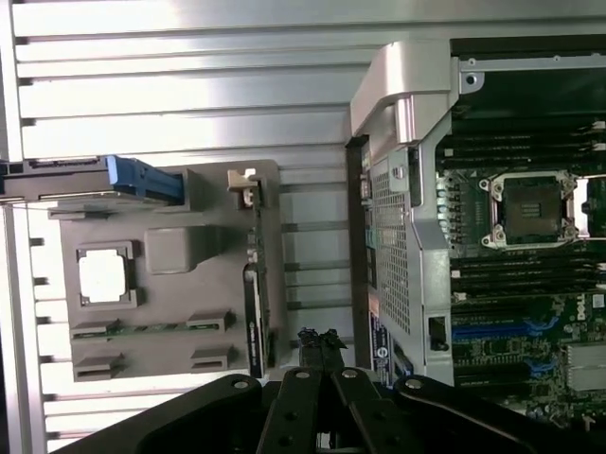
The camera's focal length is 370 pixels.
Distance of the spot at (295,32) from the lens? 14.6 inches.
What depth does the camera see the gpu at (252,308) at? 11.8 inches.
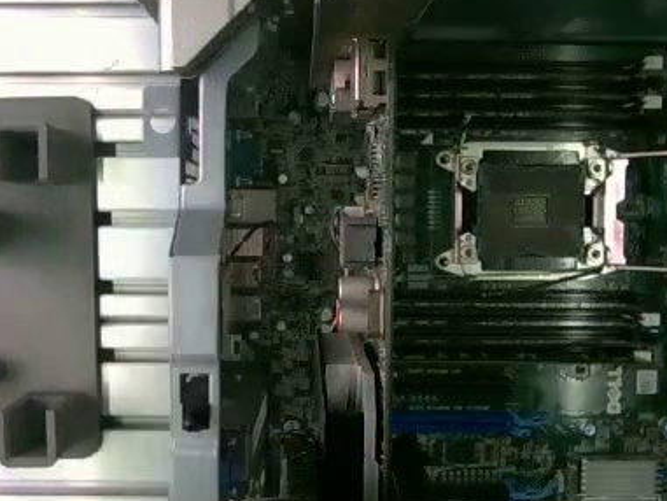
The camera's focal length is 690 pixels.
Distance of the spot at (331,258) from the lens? 14.9 inches.
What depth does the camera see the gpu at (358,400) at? 5.5 inches.
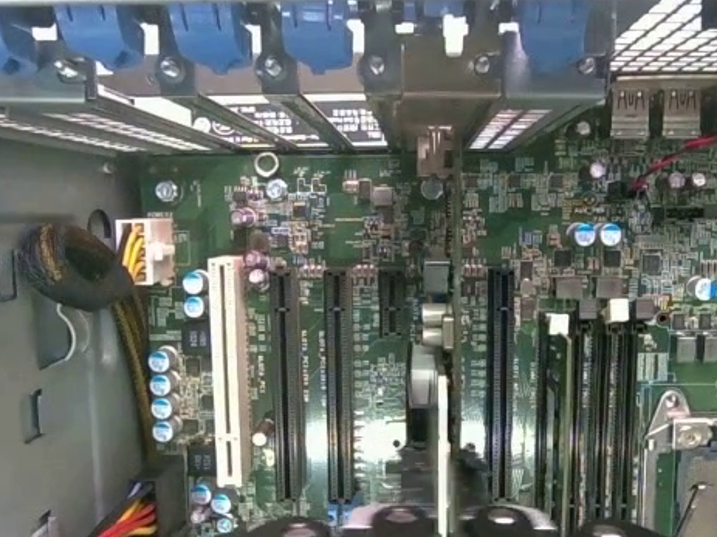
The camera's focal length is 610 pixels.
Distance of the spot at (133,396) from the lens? 9.6 inches.
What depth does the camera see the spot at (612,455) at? 9.0 inches.
